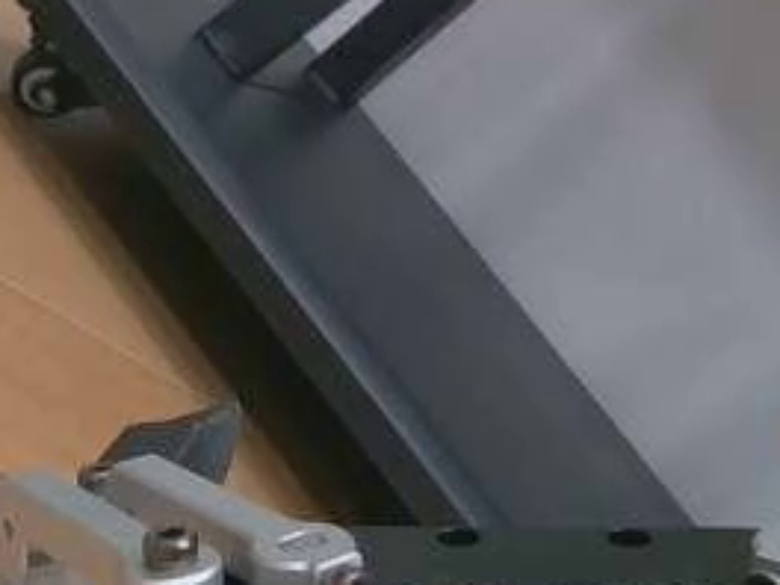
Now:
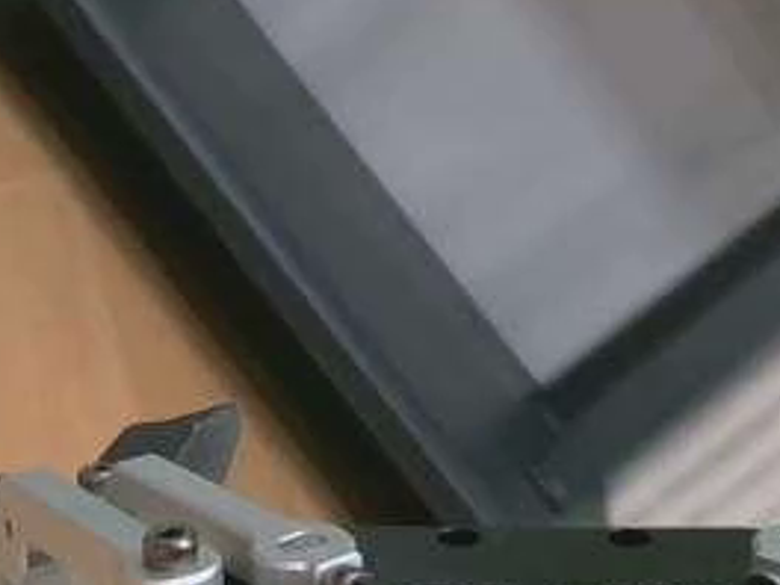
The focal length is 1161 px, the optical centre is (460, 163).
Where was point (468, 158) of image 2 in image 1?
[653, 319]
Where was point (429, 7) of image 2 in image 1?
[605, 149]
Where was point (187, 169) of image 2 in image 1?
[352, 406]
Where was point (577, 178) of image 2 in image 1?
out of view
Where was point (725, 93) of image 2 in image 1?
out of view
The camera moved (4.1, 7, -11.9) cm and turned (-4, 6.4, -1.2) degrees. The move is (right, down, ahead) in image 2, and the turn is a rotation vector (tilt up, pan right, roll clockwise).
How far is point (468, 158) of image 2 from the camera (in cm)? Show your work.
Same point in image 1: (653, 319)
Lens distortion: small
Corrected for the turn = (653, 319) rotated by (4, -6.4, 1.2) degrees = (518, 238)
Parallax in y = 238 - 158 = 80 px
Pixels from centre = 238 - 163 = 75 px
Depth = (focal length * move down - pixels from centre * move ahead) / parallax = (1161 * 7 - 75 * (-11.9)) / 80 = (8127 - (-892.5)) / 80 = 9019.5 / 80 = 112.7 cm
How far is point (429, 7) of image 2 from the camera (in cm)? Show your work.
Same point in image 1: (605, 149)
Lens distortion: small
Corrected for the turn = (605, 149) rotated by (4, -6.4, 1.2) degrees = (476, 70)
Parallax in y = 70 - 7 = 63 px
Pixels from centre = 70 - 163 = -93 px
Depth = (focal length * move down - pixels from centre * move ahead) / parallax = (1161 * 7 - (-93) * (-11.9)) / 63 = (8127 - 1106.7) / 63 = 7020.3 / 63 = 111.4 cm
